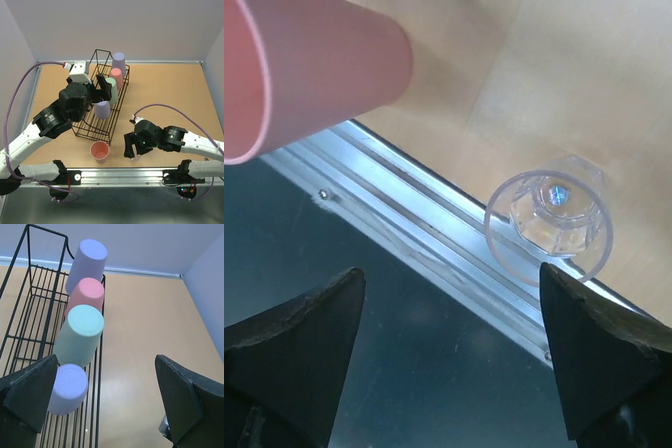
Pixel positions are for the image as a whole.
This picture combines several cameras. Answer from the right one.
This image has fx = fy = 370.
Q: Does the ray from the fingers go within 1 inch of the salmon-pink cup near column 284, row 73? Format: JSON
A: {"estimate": false}
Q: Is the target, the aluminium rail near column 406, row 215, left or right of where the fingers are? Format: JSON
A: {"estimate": "left"}
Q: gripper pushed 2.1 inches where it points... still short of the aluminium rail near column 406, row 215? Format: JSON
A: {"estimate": true}
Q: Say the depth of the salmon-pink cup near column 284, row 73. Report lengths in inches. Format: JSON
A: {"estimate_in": 5.6}
